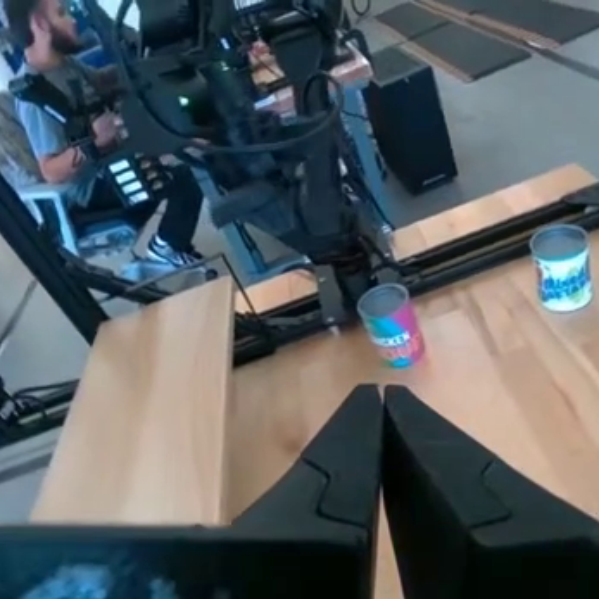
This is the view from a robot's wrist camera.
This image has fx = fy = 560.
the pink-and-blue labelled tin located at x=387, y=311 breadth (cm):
6
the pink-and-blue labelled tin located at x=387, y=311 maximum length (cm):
11
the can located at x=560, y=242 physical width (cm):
6
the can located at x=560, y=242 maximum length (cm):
10
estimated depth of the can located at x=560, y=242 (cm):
66
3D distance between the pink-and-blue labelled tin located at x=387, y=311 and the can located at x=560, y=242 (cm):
22
